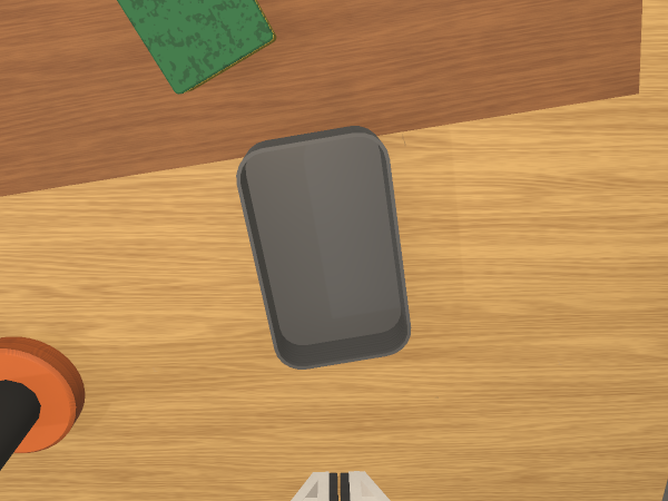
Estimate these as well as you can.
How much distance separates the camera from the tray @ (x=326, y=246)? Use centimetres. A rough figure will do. 39 cm
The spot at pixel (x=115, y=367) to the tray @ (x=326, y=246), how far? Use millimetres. 186 mm
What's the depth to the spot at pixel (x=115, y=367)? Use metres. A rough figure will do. 0.41 m
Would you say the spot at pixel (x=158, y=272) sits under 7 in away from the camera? no
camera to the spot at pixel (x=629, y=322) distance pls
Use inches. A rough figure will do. 17 in
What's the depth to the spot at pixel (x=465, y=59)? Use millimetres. 350 mm
